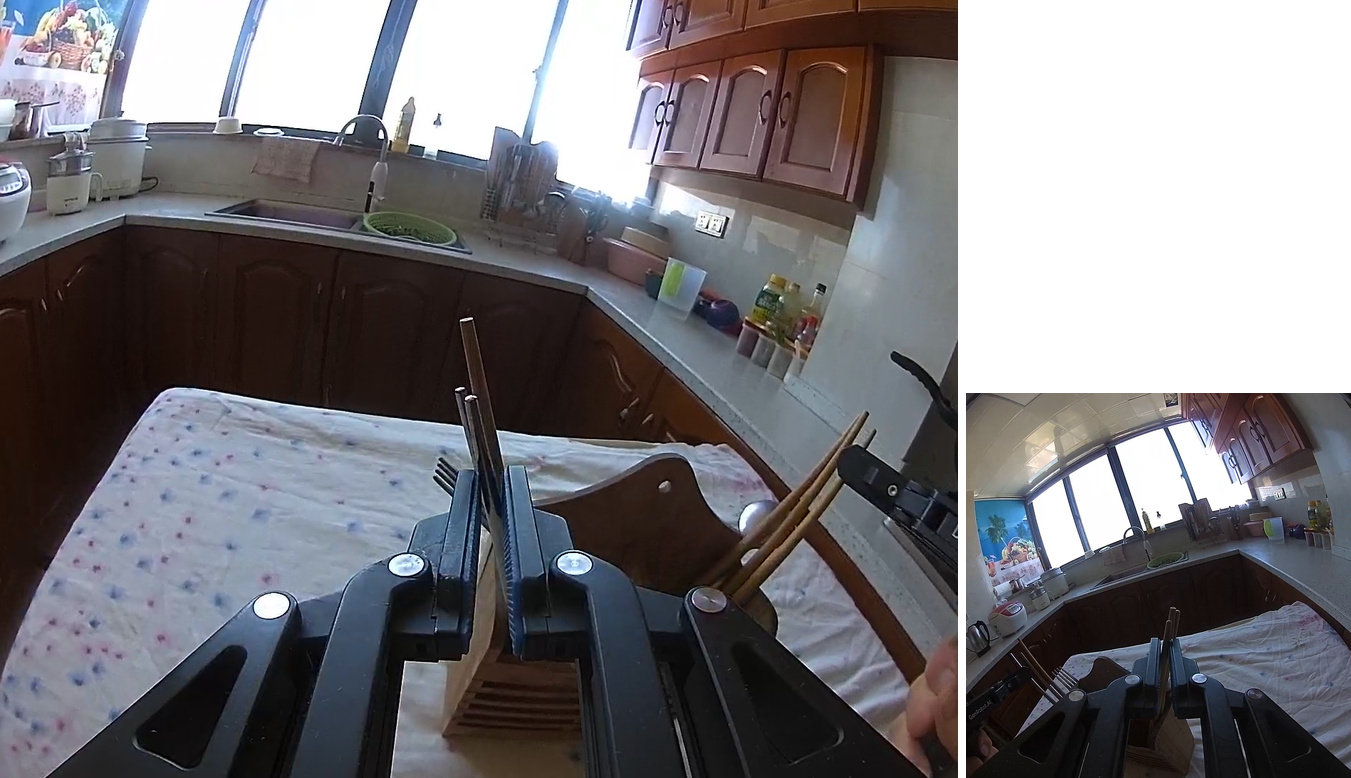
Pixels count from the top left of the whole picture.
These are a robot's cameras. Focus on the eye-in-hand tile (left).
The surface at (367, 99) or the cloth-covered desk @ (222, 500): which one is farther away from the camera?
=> The surface at (367, 99) lies farther out.
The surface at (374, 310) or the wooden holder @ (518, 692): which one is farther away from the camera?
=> The surface at (374, 310) lies farther out.
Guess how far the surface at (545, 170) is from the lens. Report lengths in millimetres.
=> 1407 millimetres or so.
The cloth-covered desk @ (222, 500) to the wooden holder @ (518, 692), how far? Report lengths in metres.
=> 0.278 metres
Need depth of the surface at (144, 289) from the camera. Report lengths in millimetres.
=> 1020 millimetres or so.
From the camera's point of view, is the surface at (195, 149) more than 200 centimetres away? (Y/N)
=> N.
